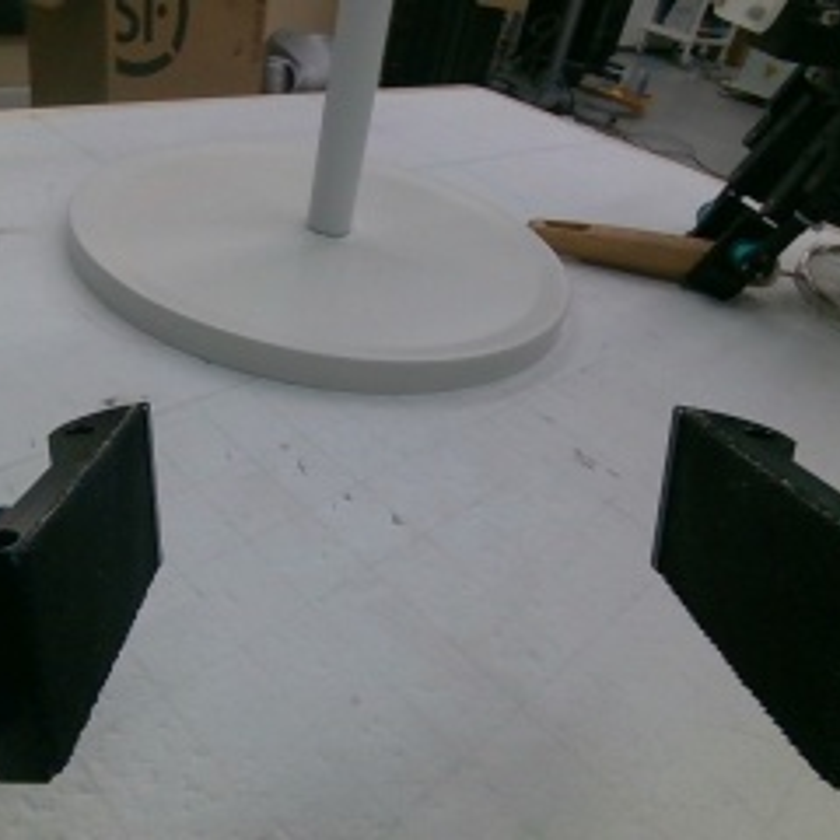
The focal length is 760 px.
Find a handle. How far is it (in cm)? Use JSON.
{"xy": [617, 250], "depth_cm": 39.4}
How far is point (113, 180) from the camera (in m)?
0.341
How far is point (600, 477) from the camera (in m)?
0.246
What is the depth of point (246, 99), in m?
0.552
